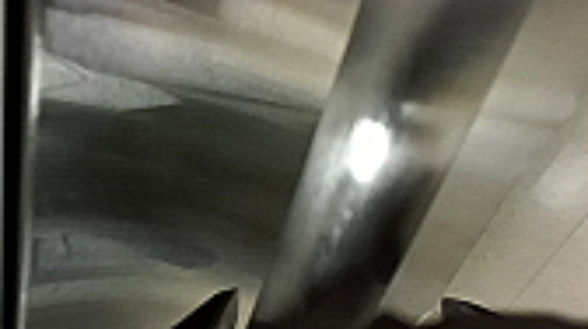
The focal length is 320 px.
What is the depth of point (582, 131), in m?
0.61
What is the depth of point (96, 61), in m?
0.17
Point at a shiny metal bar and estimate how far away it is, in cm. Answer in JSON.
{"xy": [428, 47], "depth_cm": 11.7}
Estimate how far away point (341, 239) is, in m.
0.12
